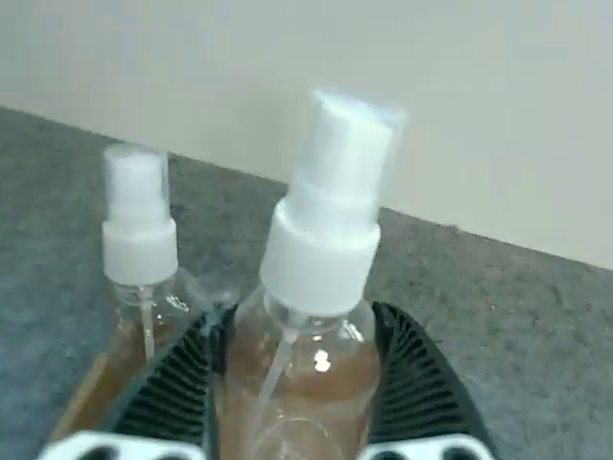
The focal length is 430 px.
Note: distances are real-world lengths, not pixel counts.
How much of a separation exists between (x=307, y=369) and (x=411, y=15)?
23.1 centimetres

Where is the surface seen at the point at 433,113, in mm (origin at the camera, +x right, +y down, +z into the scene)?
(77, -78, 289)

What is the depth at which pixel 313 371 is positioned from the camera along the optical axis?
104 millimetres

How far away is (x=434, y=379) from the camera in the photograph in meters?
0.091

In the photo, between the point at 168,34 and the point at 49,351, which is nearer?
the point at 49,351

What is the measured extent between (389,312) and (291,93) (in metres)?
0.230

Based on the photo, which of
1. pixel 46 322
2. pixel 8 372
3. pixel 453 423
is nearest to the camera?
pixel 453 423

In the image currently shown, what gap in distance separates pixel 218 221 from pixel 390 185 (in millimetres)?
131

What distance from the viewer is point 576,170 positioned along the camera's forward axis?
284 millimetres

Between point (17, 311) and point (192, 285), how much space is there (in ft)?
0.317

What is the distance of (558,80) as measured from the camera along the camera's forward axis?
0.256m

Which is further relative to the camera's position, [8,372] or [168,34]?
[168,34]

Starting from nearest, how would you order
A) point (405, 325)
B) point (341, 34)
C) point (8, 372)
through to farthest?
point (405, 325) < point (8, 372) < point (341, 34)

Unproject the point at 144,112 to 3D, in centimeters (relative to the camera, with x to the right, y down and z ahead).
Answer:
(-14.2, -9.6, 35.5)

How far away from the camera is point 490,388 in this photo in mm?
241

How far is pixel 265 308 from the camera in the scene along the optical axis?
4.15 inches

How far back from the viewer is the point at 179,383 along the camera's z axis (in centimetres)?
9.0

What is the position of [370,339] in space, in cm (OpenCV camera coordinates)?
(1.3, 2.8, 11.0)

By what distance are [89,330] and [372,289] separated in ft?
0.556

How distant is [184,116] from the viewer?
346 millimetres

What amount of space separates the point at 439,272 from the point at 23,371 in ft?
0.825

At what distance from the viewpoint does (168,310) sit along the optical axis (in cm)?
15.4
